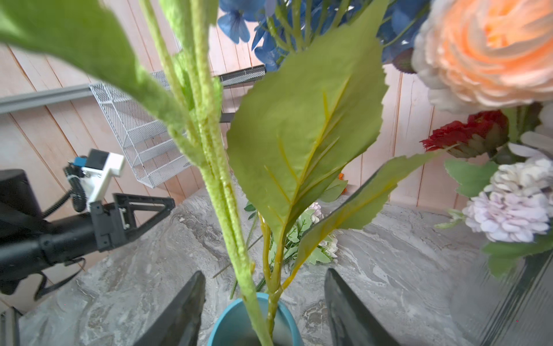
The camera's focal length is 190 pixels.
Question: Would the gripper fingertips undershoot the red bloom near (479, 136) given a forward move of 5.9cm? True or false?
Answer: True.

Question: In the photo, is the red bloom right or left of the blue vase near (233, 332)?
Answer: Right.

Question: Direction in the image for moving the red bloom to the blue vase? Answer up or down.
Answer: Down.

